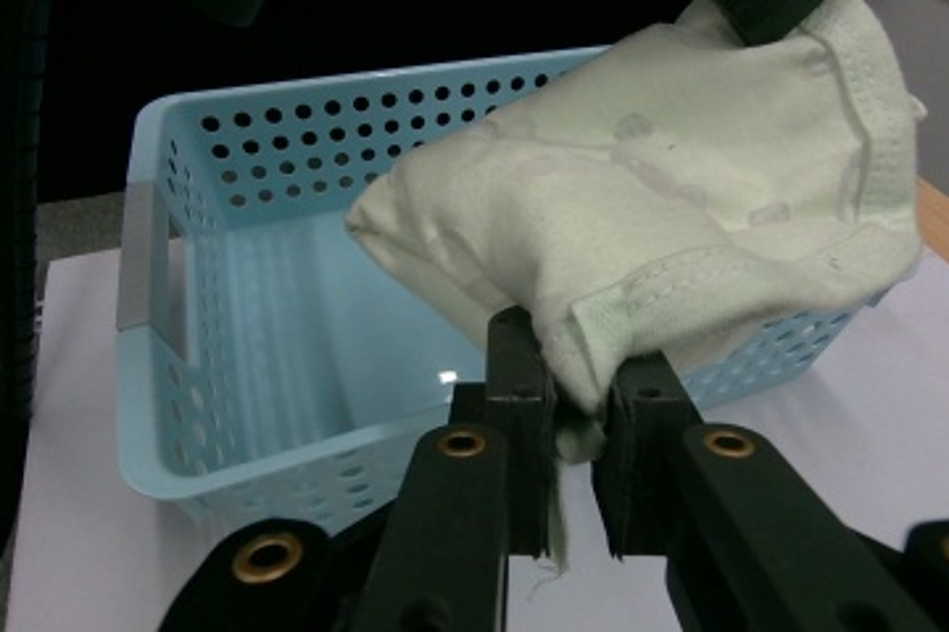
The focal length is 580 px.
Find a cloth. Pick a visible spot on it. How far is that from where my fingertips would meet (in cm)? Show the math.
Where the fingertips would meet: pixel (558, 348), depth ≈ 11.2 cm
Cloth: pixel (670, 204), depth ≈ 10.2 cm
Forward = object depth - fingertip depth = 10.2 - 11.2 = -1.0 cm
Right of the fingertips ≈ 1.9 cm
Down from the fingertips ≈ -2.6 cm
Total distance = √(forward² + right² + down²) = √((-1.0)² + 1.9² + (-2.6)²) = 3.4 cm
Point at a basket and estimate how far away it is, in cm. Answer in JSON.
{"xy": [291, 362], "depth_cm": 27.7}
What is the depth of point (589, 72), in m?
0.126
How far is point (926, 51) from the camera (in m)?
1.227
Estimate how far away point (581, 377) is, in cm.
8.7
